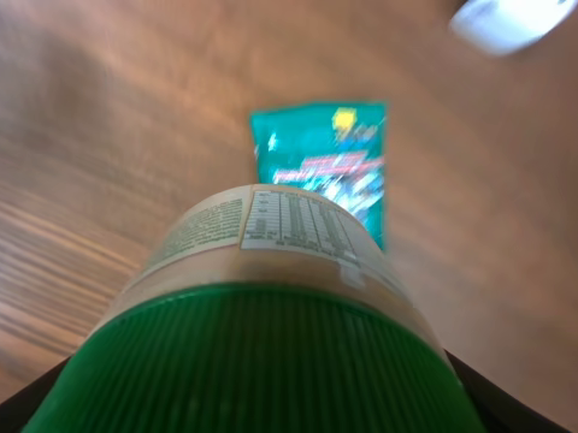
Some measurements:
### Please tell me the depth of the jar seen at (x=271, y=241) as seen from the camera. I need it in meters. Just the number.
0.08

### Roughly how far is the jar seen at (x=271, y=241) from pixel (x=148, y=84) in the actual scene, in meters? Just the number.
0.30

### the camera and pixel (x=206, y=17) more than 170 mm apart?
Yes.

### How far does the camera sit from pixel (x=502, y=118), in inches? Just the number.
19

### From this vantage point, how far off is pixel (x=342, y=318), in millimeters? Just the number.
64

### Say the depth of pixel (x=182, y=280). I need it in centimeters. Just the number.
7

